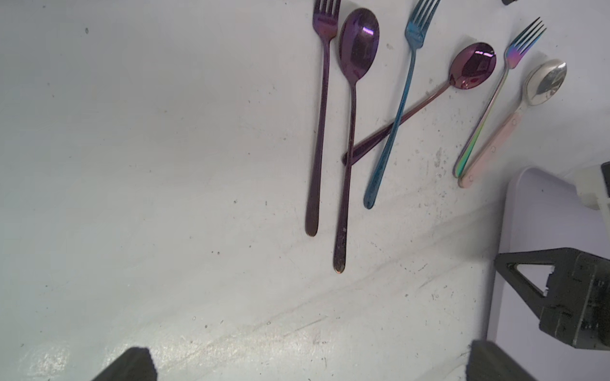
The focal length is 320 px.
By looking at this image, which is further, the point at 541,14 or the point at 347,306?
the point at 541,14

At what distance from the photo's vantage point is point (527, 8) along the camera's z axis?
0.413 meters

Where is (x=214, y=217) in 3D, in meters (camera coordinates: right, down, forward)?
(-0.066, 0.018, 0.235)

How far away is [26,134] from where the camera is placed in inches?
7.12

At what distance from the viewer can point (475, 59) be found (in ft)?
1.116

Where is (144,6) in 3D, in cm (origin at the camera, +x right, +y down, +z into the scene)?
(-10.9, -11.7, 20.8)

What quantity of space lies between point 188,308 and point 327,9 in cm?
25.1

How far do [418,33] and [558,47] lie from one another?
26.6cm

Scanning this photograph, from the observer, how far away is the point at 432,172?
0.338 metres

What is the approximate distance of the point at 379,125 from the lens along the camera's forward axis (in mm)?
306

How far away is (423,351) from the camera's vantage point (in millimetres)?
338

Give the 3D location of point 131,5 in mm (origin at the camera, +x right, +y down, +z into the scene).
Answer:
(-116, -116, 204)

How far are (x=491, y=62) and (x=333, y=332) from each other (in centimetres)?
30.4

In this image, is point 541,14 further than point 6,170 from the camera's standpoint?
Yes

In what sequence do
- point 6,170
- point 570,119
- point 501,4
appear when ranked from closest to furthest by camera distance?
1. point 6,170
2. point 501,4
3. point 570,119

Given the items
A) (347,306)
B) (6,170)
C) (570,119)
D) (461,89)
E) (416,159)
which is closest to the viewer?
(6,170)

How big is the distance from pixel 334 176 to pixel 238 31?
13.4 cm

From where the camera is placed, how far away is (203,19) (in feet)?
0.744

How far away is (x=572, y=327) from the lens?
26.2 centimetres

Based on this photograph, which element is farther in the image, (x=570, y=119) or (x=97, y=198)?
(x=570, y=119)

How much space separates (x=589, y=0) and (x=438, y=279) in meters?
0.476

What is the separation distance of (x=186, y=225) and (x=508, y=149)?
37.8cm

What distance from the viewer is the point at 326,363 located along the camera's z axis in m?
0.284
